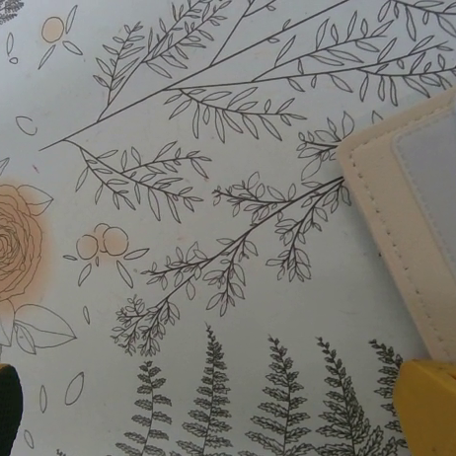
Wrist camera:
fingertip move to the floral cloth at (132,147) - 1 inch to the left, then 2 inches up, then 2 inches forward.
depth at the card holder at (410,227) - 4 inches.
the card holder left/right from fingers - 2 inches to the right.
